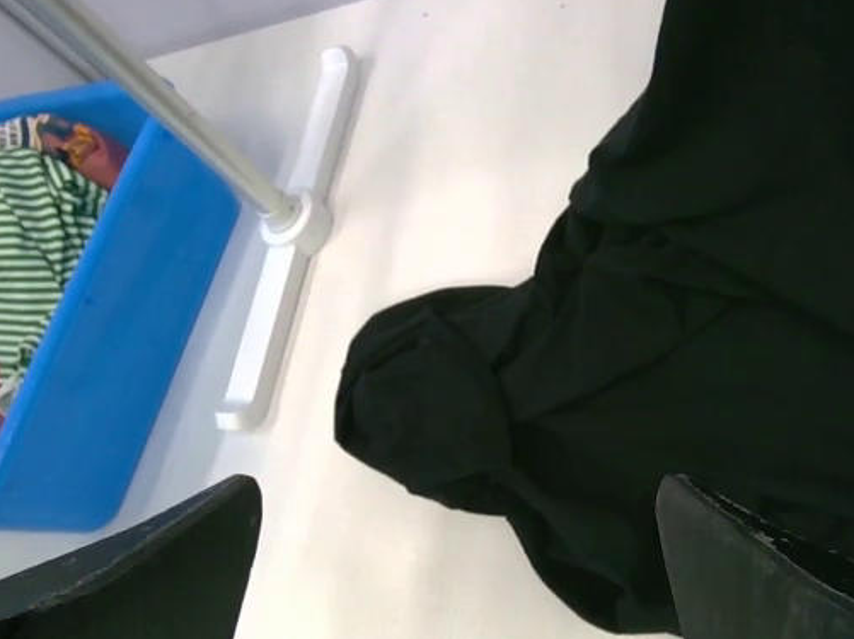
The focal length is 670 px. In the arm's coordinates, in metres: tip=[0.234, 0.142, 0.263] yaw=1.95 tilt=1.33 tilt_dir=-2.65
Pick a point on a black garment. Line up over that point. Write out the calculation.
Black garment: pixel (767, 309)
Where the gripper would land: (637, 602)
Error right in the image ~ 0.081 m
Error up in the image ~ 0.137 m
Image right, in the arm's axes = (cos(yaw), sin(yaw)) = (cos(1.95), sin(1.95)) = (-0.370, 0.929)
Image up, in the arm's axes = (-sin(yaw), cos(yaw)) = (-0.929, -0.370)
Move = error right * image right + error up * image up = 0.081 * (-0.370, 0.929) + 0.137 * (-0.929, -0.370) = (-0.157, 0.025) m
Goal = tip + move = (0.234, 0.142) + (-0.157, 0.025) = (0.077, 0.167) m
Length of the move = sqrt((-0.157)**2 + 0.025**2) = 0.159 m
Already lined up (within 0.02 m)? 0.159 >= 0.02, so no
